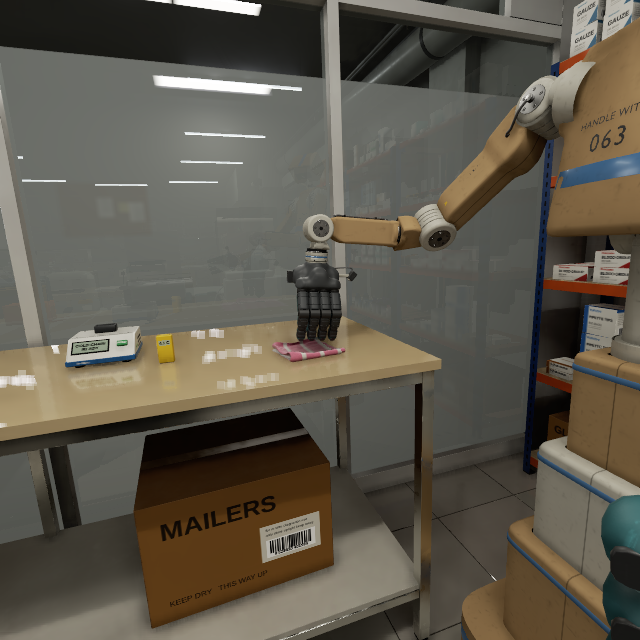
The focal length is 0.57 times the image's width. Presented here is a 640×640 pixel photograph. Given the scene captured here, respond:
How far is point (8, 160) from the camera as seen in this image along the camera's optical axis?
3.708 feet

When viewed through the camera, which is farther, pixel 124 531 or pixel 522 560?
pixel 124 531

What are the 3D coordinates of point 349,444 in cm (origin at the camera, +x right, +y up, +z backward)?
(13.0, -55.0, -167.9)

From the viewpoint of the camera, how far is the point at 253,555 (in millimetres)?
1026

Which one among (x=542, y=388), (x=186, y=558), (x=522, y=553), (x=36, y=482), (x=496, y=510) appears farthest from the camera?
(x=542, y=388)

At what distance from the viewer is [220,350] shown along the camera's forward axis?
42.88 inches

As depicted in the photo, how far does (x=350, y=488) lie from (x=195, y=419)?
918 mm

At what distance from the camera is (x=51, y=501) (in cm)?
128.2

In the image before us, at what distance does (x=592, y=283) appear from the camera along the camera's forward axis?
1.46m

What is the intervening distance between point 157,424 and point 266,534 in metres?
0.50

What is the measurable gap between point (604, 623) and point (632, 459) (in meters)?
0.30

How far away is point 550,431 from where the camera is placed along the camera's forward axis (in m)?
1.76

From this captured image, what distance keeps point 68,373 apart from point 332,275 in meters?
0.70

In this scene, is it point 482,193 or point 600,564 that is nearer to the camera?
point 600,564

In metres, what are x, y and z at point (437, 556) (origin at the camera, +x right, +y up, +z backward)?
(0.430, -0.865, -1.391)

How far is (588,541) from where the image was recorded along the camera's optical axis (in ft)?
2.41

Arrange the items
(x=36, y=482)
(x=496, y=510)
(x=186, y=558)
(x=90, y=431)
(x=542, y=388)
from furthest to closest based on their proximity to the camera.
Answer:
(x=542, y=388)
(x=496, y=510)
(x=36, y=482)
(x=186, y=558)
(x=90, y=431)

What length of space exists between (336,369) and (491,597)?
76.0 cm

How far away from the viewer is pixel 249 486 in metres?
0.99

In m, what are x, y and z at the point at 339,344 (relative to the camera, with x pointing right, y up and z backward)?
(0.056, -0.071, -1.100)

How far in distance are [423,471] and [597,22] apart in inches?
66.02

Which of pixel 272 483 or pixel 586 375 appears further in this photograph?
pixel 272 483

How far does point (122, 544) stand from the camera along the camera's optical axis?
4.083 ft
